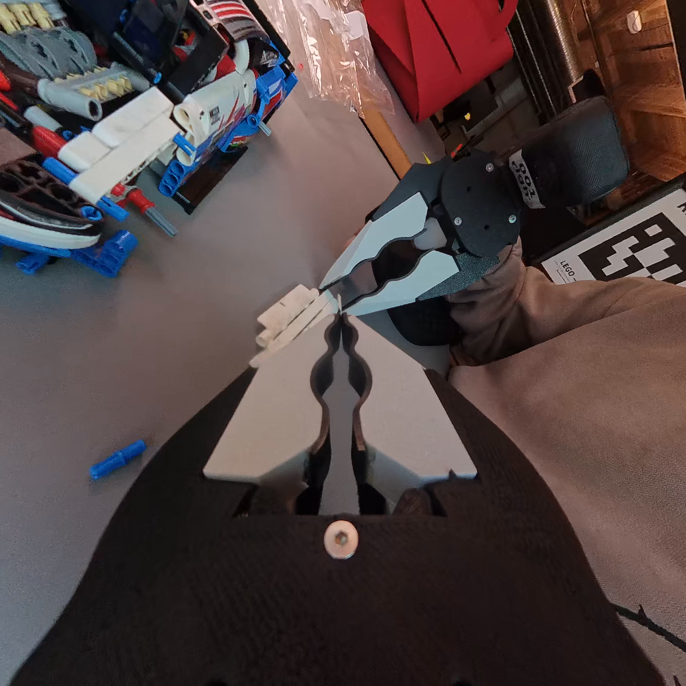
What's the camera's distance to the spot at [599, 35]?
about 450.1 centimeters
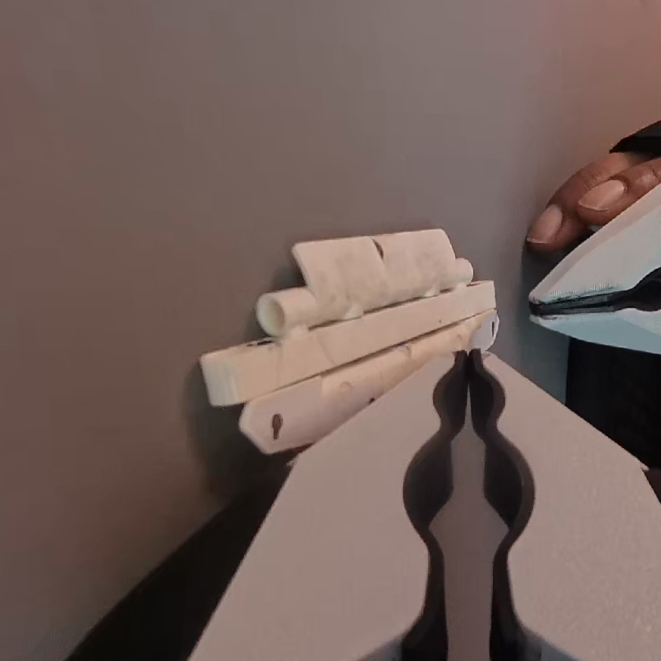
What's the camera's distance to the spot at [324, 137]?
about 13.4 centimeters
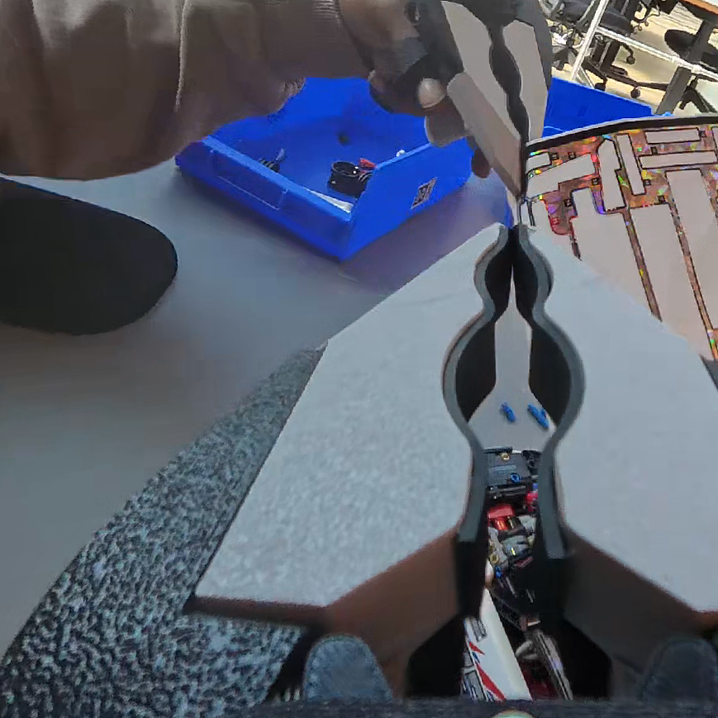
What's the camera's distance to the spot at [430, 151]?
about 60.7 centimeters
